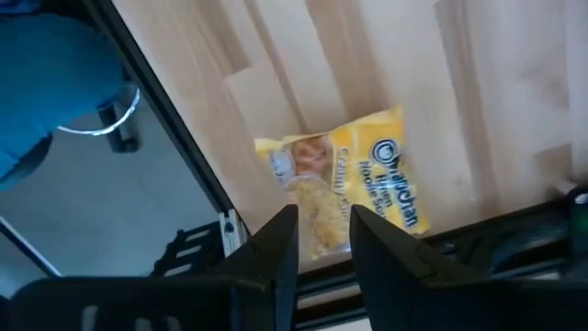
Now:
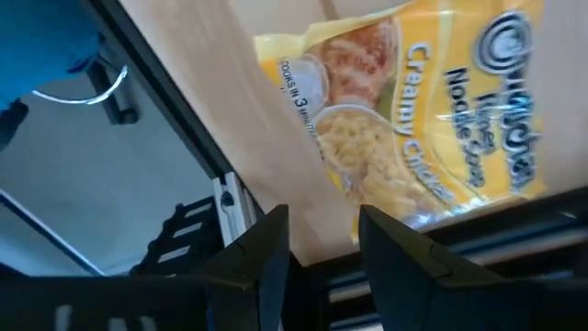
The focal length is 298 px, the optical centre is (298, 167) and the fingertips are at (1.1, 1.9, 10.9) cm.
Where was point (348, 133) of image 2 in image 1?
[306, 192]
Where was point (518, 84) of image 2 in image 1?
[395, 171]
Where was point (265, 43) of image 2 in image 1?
[260, 142]
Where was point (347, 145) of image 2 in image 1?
[306, 198]
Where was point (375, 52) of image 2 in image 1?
[320, 150]
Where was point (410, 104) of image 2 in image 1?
[341, 176]
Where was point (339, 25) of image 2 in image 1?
[300, 137]
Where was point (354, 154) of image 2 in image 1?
[310, 203]
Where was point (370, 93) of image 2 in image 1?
[318, 170]
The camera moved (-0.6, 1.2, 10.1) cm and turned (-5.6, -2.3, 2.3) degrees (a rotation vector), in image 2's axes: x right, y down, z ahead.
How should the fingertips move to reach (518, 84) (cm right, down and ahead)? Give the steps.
Same point in image 1: (395, 171)
Lens distortion: small
Without the rotation = (395, 171) rotated by (5.6, 2.3, -2.3) degrees = (408, 137)
Parallax in x = 408 − 518 = -110 px
Pixels from centre = 408 − 298 = 110 px
Depth = (focal length × move right − pixels from centre × move ahead) ÷ parallax = (298 × (-0.6) − 110 × 10.1) ÷ (-110) = (-178.8 − 1111) ÷ (-110) = -1289.8 ÷ (-110) = 11.7 cm
Right of the camera ≈ 8.8 cm
Down from the camera ≈ -3.3 cm
Offset = (right, down, depth) − fingertips = (8.8, -3.3, 11.7) − (1.1, 1.9, 10.9) = (7.7, -5.2, 0.8) cm
Is that point where the fingertips would close? no
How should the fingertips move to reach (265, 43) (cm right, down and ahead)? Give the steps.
Same point in image 1: (260, 142)
Lens distortion: small
Without the rotation = (260, 142) rotated by (5.6, 2.3, -2.3) degrees = (270, 114)
Parallax in y = 114 − 43 = 71 px
Pixels from centre = 114 − 167 = -53 px
Depth = (focal length × move down − pixels from centre × move ahead) ÷ parallax = (298 × 1.2 − (-53) × 10.1) ÷ 71 = (357.6 − (-535.3)) ÷ 71 = 892.9 ÷ 71 = 12.6 cm
Right of the camera = (x − centre x) × depth ÷ focal length = (265 − 298) × 12.6 ÷ 298 = -1.4 cm
Down from the camera = (y − centre y) × depth ÷ focal length = (43 − 167) × 12.6 ÷ 298 = -5.2 cm
Offset = (right, down, depth) − fingertips = (-1.4, -5.2, 12.6) − (1.1, 1.9, 10.9) = (-2.5, -7.1, 1.7) cm
Is that point where the fingertips would close? no
